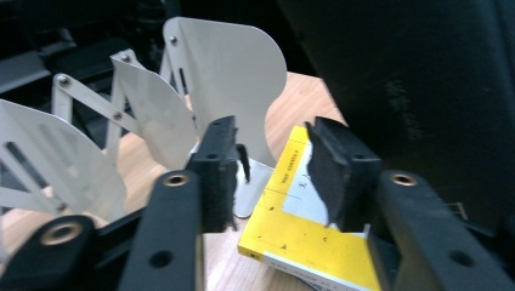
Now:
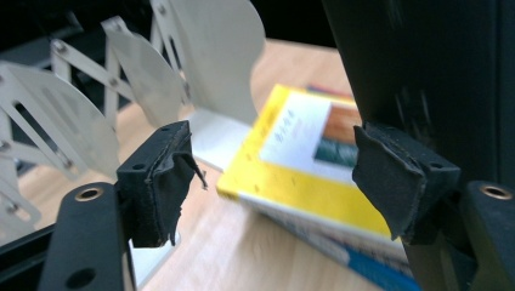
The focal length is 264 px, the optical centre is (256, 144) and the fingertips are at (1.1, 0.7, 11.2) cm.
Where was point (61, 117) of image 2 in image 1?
[60, 158]
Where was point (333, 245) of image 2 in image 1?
out of view
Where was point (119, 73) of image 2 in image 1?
[124, 105]
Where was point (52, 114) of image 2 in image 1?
[50, 154]
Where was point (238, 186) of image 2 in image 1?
[262, 243]
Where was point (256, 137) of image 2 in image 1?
[278, 184]
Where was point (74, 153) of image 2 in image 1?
[69, 194]
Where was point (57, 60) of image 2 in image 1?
[59, 93]
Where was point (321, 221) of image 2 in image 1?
out of view
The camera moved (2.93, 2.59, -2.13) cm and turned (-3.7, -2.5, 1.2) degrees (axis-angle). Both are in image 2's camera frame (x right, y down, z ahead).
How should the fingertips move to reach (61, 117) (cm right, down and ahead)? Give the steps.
Match in image 1: (60, 158)
Lens distortion: small
Corrected for the turn = (60, 158) rotated by (3.7, 2.5, -1.2) degrees = (78, 145)
Parallax in y = 145 − 117 = 28 px
Pixels from centre = 145 − 144 = 1 px
Depth = (focal length × move down − pixels from centre × move ahead) / parallax = (264 × 2.59 − 1 × (-2.13)) / 28 = (683.76 − (-2.13)) / 28 = 685.89 / 28 = 24.5 cm
Right of the camera ≈ -18.3 cm
Down from the camera ≈ -2.6 cm
From the fingertips = (right, down, depth) − fingertips = (-18.3, -2.6, 24.5) − (1.1, 0.7, 11.2) = (-19.4, -3.3, 13.3) cm
Between the fingers? no
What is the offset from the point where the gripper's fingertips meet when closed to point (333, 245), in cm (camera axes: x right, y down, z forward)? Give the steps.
Match in image 1: out of view, so can't triangulate
Depth ≈ 21.5 cm
Right of the camera = (x − centre x) × depth / focal length = (333 − 256) × 21.5 / 264 = 6.3 cm
Down from the camera = (y − centre y) × depth / focal length = (245 − 144) × 21.5 / 264 = 8.2 cm
From the fingertips = (right, down, depth) − fingertips = (6.3, 8.2, 21.5) − (1.1, 0.7, 11.2) = (5.2, 7.5, 10.3) cm
Between the fingers? no
